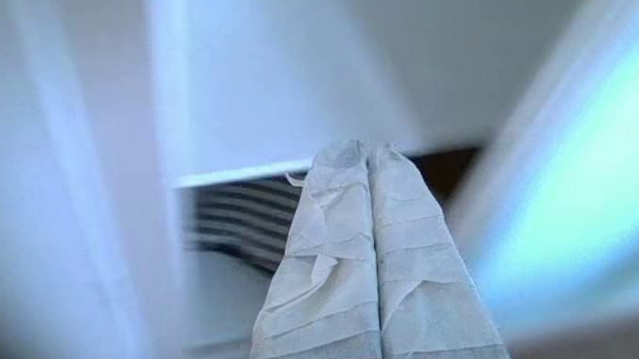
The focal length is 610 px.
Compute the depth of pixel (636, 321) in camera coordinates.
Around 1200 millimetres.
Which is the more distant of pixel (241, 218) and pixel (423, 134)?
Pixel (241, 218) is more distant.
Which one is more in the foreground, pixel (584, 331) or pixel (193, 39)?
Pixel (193, 39) sits closer.
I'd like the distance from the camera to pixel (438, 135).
Roughly 622 millimetres.
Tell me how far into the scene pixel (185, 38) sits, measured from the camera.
Maybe 661 millimetres.
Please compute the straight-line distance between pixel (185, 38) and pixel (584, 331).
Close to 933 millimetres.
